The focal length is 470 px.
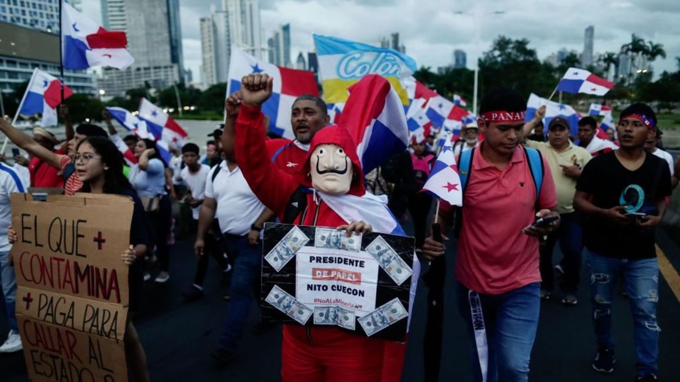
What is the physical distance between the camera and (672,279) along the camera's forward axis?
5.61 m

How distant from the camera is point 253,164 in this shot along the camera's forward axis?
7.23 ft

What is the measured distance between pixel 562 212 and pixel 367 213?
3.33 metres

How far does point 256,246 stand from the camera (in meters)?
4.02

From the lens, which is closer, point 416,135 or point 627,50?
point 416,135

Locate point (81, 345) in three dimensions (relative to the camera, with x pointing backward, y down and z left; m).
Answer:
(-2.69, 0.88, 1.47)

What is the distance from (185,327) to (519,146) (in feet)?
11.6

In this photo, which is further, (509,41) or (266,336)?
(509,41)

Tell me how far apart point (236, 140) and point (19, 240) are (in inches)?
69.2

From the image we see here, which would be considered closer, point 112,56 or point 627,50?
point 112,56

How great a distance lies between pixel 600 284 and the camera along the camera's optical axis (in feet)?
11.2

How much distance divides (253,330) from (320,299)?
8.45 feet

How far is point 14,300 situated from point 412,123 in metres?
6.56

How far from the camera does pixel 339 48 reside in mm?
5801

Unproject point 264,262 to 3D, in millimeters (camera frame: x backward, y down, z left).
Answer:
(-2193, 333, 347)

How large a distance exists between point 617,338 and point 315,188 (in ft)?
11.0

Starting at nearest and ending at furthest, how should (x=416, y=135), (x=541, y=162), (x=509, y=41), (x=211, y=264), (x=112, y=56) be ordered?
(x=541, y=162)
(x=112, y=56)
(x=211, y=264)
(x=416, y=135)
(x=509, y=41)

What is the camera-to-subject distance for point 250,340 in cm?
432

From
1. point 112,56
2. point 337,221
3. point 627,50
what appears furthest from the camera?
point 627,50

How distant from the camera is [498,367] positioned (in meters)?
2.74

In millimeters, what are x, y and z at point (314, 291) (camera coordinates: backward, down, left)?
(-2197, 464, 118)

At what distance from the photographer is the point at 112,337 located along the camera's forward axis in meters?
2.58

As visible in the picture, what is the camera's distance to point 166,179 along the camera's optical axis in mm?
7980
